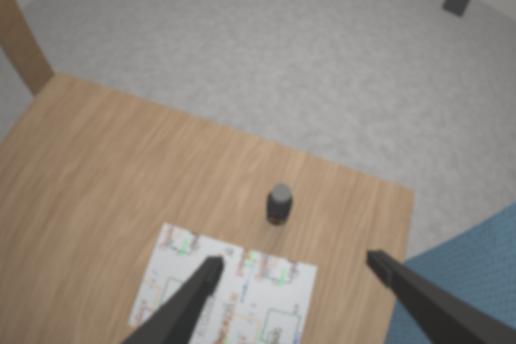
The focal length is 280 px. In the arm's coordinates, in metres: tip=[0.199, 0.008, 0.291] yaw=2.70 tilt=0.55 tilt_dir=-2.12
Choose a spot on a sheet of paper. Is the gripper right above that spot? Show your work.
Sheet of paper: at (241, 306)
Where the gripper would land: (270, 295)
Gap right in the picture: about -0.051 m
Gap up in the picture: about -0.019 m
Picture right, in the arm's axes = (cos(yaw), sin(yaw)) = (cos(2.70), sin(2.70)) = (-0.904, 0.427)
Picture up, in the arm's axes = (-sin(yaw), cos(yaw)) = (-0.427, -0.904)
Move = gap right * picture right + gap up * picture up = -0.051 * (-0.904, 0.427) + (-0.019) * (-0.427, -0.904) = (0.054, -0.005) m
Target = tip + move = (0.199, 0.008) + (0.054, -0.005) = (0.253, 0.003) m
Distance to move = sqrt(0.054^2 + (-0.005)^2) = 0.054 m
Lined up (within 0.02 m)? 0.054 >= 0.02, so no
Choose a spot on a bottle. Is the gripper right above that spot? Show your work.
Bottle: at (279, 204)
Where the gripper would land: (270, 295)
Gap right in the picture: about 0.014 m
Gap up in the picture: about 0.137 m
Picture right, in the arm's axes = (cos(yaw), sin(yaw)) = (cos(2.70), sin(2.70)) = (-0.904, 0.427)
Picture up, in the arm's axes = (-sin(yaw), cos(yaw)) = (-0.427, -0.904)
Move = gap right * picture right + gap up * picture up = 0.014 * (-0.904, 0.427) + 0.137 * (-0.427, -0.904) = (-0.071, -0.118) m
Target = tip + move = (0.199, 0.008) + (-0.071, -0.118) = (0.128, -0.110) m
Distance to move = sqrt((-0.071)^2 + (-0.118)^2) = 0.138 m
Lined up (within 0.02 m)? 0.138 >= 0.02, so no
